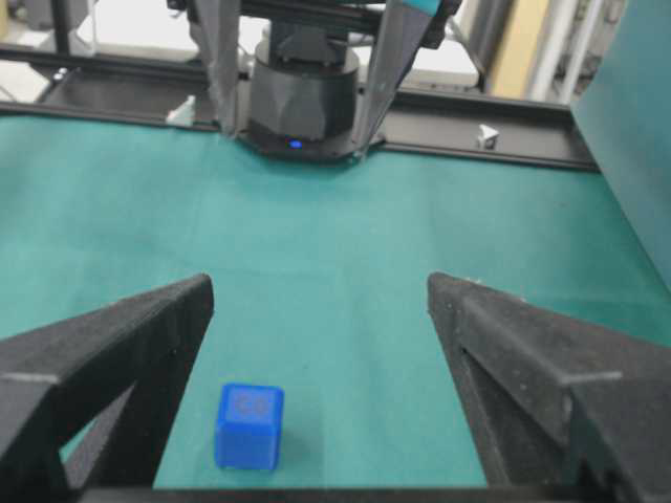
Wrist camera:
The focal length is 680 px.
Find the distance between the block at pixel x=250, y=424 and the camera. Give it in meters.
Around 0.401 m
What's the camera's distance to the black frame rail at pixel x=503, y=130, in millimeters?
Around 842 mm
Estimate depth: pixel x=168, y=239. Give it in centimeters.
Around 59.5 cm
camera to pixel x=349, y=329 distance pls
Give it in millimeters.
Around 539 mm
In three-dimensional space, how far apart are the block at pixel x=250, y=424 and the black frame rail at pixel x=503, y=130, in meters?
Around 0.574 m
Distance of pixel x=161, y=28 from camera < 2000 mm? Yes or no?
Yes
